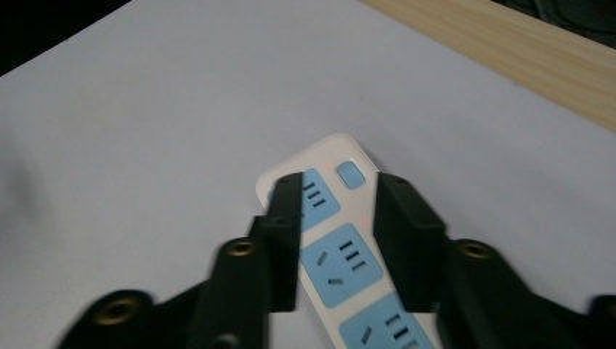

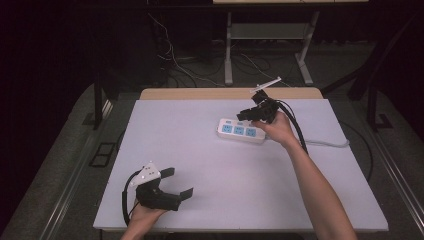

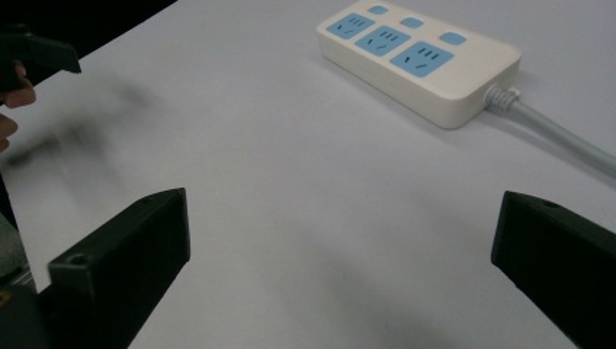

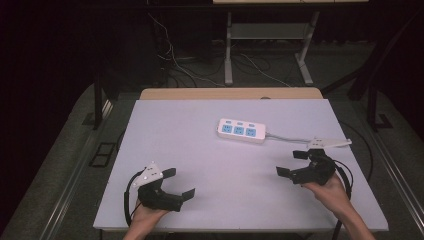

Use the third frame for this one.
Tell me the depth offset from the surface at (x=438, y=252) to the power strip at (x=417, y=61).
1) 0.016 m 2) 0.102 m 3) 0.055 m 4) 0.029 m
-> 3
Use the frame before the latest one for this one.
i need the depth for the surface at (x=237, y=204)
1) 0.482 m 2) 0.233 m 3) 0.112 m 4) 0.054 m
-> 2
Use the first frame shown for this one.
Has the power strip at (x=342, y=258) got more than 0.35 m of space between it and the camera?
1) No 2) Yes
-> 1
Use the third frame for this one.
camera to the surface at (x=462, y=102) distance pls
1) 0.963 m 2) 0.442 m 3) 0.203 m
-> 3
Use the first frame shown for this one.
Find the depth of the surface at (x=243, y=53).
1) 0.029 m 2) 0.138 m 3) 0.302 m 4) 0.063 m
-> 3
